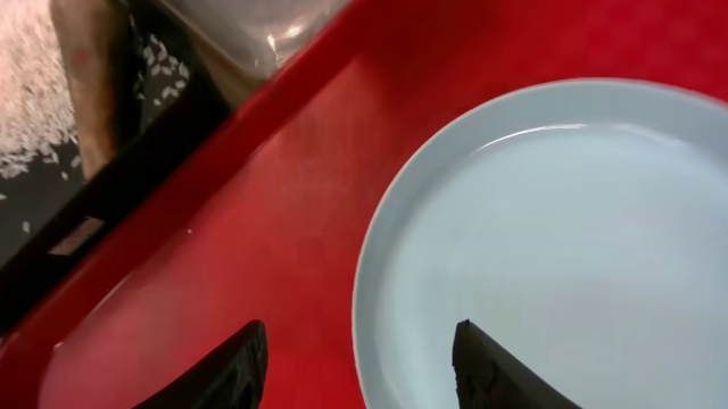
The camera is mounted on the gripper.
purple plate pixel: not in the image
the round light blue plate at <546, 228> z distance from camera: 15.8 centimetres
